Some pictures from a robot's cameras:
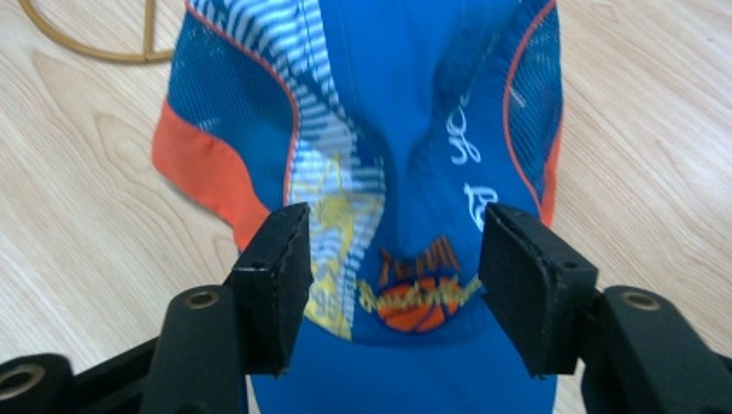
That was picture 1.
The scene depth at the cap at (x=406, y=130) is 12.2 cm.
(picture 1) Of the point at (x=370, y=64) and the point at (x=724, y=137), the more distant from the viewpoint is the point at (x=724, y=137).
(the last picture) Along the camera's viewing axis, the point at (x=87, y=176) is 19.4 cm out.
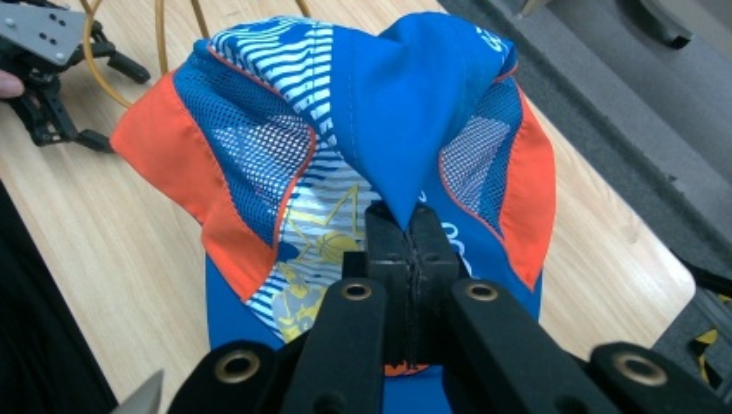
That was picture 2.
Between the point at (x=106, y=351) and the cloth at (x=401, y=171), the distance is 37.3 cm.
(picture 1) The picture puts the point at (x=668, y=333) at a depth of 5.8 cm.
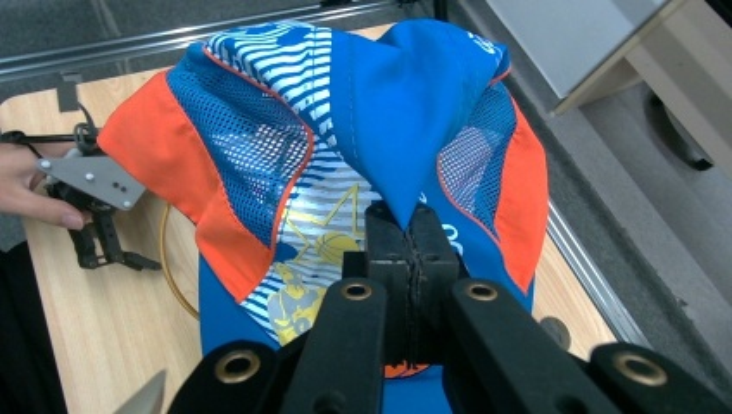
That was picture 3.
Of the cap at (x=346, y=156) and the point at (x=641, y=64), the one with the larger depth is the point at (x=641, y=64).
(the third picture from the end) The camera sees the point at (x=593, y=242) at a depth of 20.4 cm.
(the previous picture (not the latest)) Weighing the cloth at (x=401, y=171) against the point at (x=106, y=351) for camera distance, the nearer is the cloth at (x=401, y=171).
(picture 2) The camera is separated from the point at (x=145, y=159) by 16.0 cm.
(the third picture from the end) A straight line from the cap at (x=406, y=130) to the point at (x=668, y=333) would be 8.5 cm long.
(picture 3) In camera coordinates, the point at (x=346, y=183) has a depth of 12.3 cm.
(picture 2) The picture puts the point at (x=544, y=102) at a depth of 133.7 cm.
